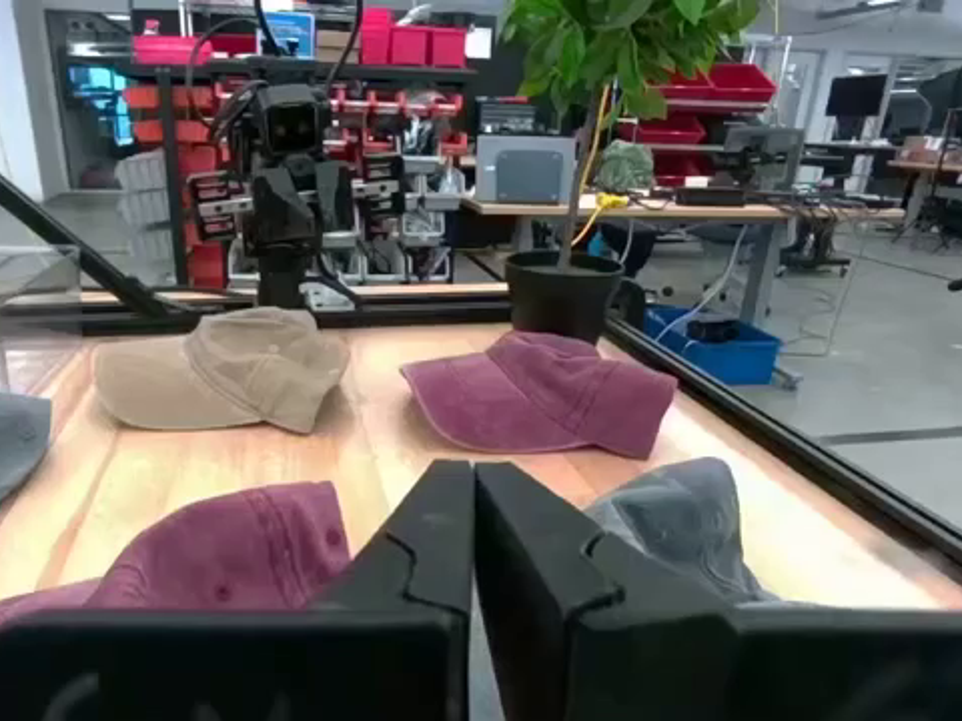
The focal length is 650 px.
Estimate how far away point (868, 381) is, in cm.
272.2
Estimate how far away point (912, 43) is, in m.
4.485
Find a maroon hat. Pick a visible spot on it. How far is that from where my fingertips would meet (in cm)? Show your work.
Where the fingertips would meet: at (469, 472), depth ≈ 10.9 cm
Maroon hat: at (534, 397), depth ≈ 49.0 cm
Ahead = object depth − fingertip depth = 49.0 − 10.9 = 38.1 cm
Right of the fingertips ≈ 8.6 cm
Down from the fingertips ≈ 0.8 cm
Distance = √(ahead² + right² + down²) = √(38.1² + 8.6² + 0.8²) = 39.1 cm
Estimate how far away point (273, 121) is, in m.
0.540
